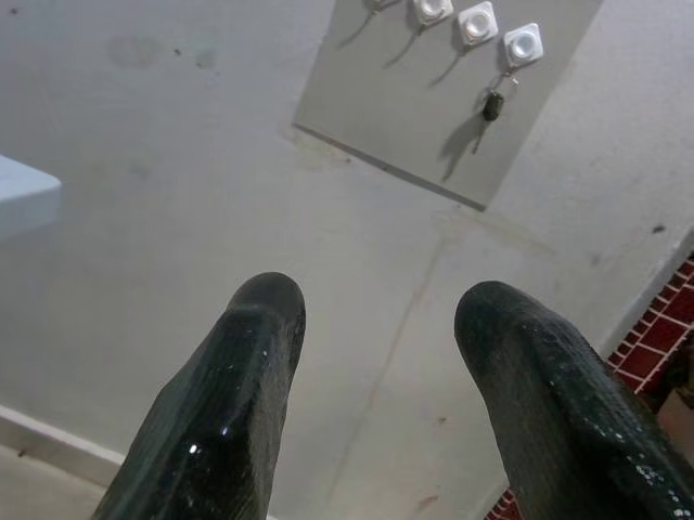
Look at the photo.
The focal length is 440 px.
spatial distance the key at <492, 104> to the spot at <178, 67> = 0.430 metres
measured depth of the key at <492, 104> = 0.561 metres
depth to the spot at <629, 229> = 0.619 metres
